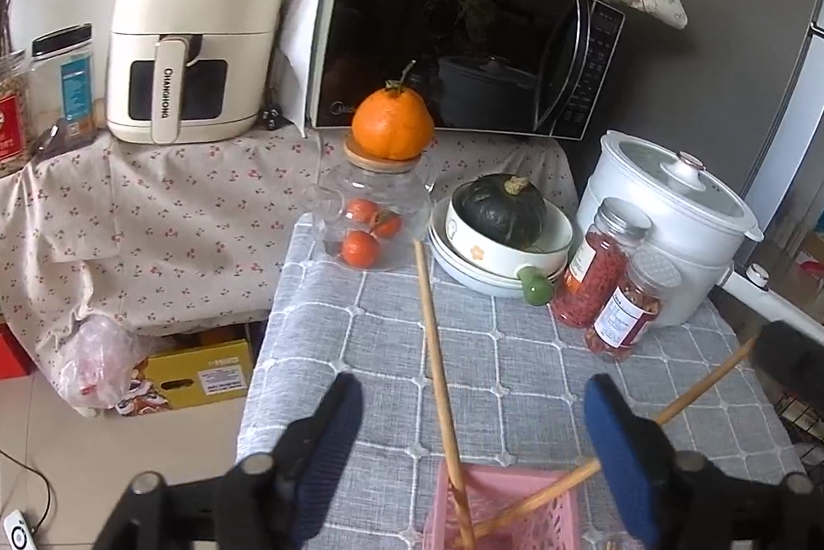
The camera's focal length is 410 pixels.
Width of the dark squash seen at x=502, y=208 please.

About 10.2cm.

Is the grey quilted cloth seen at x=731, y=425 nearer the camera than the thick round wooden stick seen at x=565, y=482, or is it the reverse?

The thick round wooden stick.

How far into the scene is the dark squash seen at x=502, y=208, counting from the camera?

About 43.3cm.

